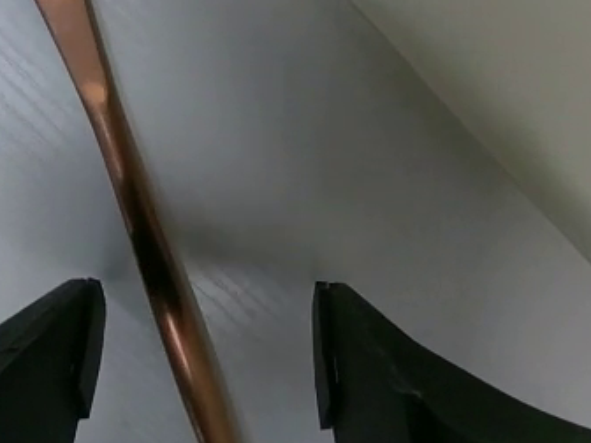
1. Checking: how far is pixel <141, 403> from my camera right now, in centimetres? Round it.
Around 17 cm.
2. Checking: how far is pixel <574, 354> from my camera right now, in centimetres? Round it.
Around 17 cm.
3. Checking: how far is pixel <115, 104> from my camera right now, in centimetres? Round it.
Around 14 cm.
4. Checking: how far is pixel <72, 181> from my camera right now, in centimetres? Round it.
Around 15 cm.
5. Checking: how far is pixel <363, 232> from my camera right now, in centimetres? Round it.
Around 15 cm.
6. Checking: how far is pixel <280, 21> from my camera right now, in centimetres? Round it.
Around 13 cm.
